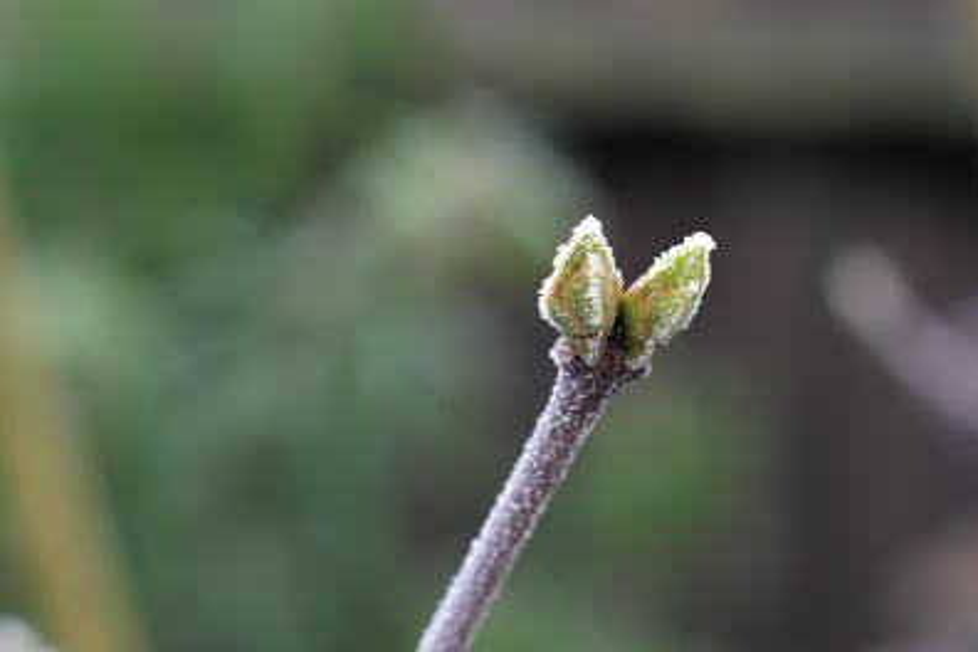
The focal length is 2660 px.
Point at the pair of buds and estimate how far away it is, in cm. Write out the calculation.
Pixel: (606, 300)
Opposite edges: (539, 302), (710, 280)
Size in pixels = √((710 - 539)² + (302 - 280)²) = 172 px
True size ≈ 1.2 cm
Depth = focal length × true size / size in pixels = 2660 × 1.2 / 172 = 18.6 cm
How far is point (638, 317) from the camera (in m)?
0.19
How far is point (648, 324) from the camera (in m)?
0.19
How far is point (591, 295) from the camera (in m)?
0.18
